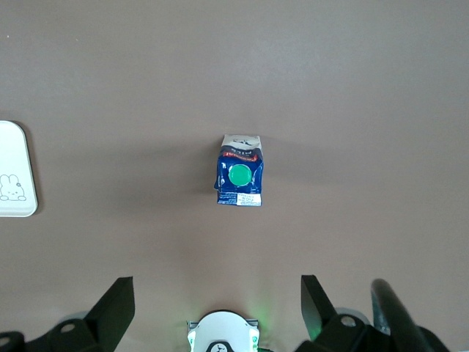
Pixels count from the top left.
Side offset from my fingertips to the dark blue gable-top milk carton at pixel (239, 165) (centimetres)?
1.9 centimetres right
Looking through the gripper camera, what's the vertical distance between the gripper's aim line and the dark blue gable-top milk carton (centimetres)?
4.6 centimetres up
How far ahead of the fingertips is the dark blue gable-top milk carton, measured along the gripper's pointing direction (centimetres)?
27.2 centimetres
